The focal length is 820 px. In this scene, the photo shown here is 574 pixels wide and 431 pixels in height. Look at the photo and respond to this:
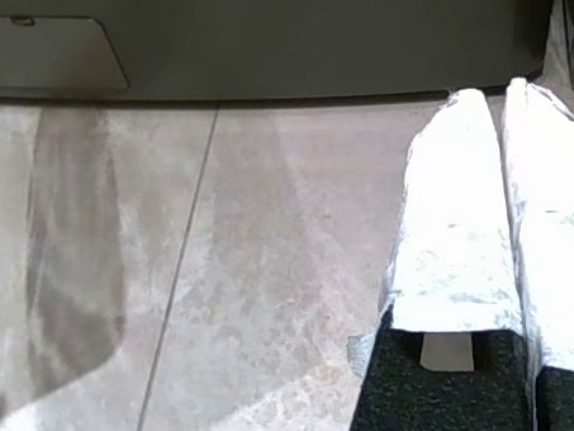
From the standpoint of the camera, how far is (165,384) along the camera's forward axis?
0.784 metres

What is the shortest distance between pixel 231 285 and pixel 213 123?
0.210 meters

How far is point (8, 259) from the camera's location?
0.887 m

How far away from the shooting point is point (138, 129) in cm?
95.7

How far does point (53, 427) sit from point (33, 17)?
395 mm

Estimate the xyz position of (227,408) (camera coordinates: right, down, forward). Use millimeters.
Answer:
(-48, 169, 762)

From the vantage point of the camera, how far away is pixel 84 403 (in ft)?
2.582

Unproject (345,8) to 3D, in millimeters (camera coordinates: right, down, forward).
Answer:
(58, -205, 804)

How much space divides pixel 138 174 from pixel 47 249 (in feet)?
0.387

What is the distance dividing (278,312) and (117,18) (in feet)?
1.092

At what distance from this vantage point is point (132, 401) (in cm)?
78.0

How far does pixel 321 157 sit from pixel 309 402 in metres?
0.270

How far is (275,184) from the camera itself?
88.6cm

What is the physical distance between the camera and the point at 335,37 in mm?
839

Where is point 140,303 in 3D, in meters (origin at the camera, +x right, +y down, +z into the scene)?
(-0.136, 0.082, 0.834)

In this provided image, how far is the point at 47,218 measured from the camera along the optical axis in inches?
35.74

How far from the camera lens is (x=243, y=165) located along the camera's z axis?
908 millimetres
